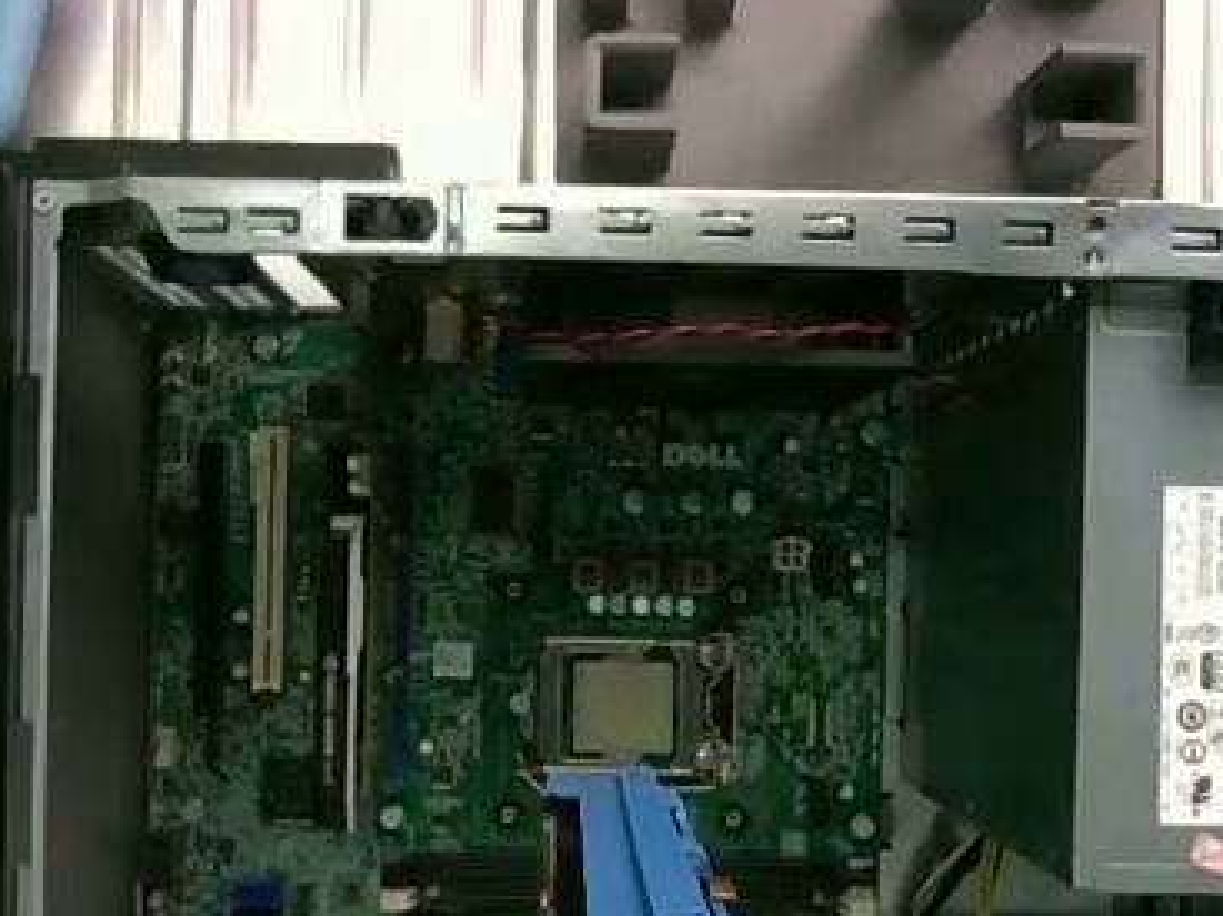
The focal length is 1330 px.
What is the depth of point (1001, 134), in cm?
45.1
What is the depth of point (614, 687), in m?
0.43
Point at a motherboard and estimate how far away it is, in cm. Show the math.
Position in the image: (448, 581)
Endpoints: (155, 663), (884, 686)
Size in pixels = √((884 − 155)² + (686 − 663)²) = 729 px
Real size ≈ 24.3 cm
Distance = focal length × real size ÷ size in pixels = 1330 × 24.3 ÷ 729 = 44.3 cm
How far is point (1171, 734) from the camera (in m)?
0.30
